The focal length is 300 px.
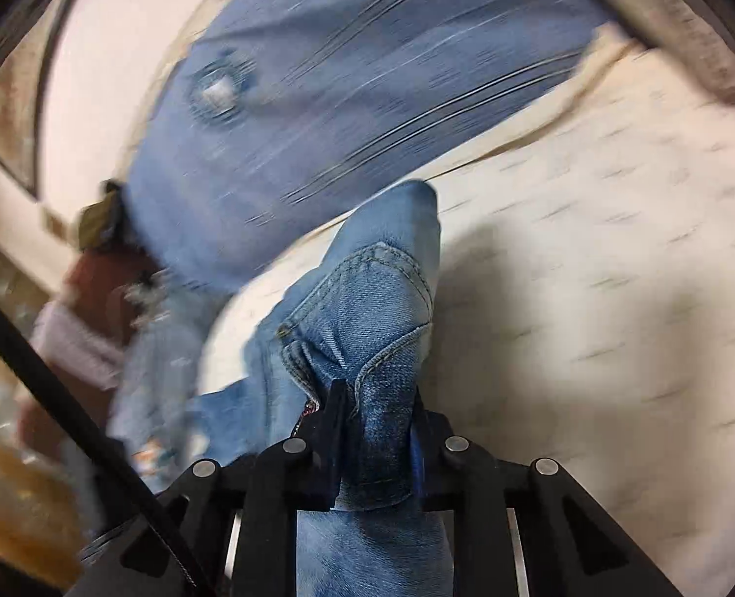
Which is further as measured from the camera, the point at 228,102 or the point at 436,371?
the point at 228,102

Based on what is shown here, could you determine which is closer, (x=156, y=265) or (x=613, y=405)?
(x=613, y=405)

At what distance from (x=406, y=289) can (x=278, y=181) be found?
395mm

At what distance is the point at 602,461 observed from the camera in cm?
9.4

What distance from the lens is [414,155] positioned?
13.48 inches

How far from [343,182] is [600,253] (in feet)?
1.105

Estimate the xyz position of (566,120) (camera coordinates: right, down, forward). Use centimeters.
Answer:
(18.9, -17.2, 20.6)

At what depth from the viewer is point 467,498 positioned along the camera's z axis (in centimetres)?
5.5

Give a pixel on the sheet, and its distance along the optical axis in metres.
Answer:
[587, 291], 0.141 metres

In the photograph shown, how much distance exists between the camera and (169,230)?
60.1 centimetres

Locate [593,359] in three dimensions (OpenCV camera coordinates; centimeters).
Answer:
(11.7, 3.1, 12.3)

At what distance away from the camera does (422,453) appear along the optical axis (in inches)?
3.01

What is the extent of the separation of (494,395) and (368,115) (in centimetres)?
34.0

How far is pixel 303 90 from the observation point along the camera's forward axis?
0.331 m

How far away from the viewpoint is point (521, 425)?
13.4 cm

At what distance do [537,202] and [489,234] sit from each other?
0.047 m

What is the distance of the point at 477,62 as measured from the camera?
0.239m

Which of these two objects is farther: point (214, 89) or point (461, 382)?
point (214, 89)
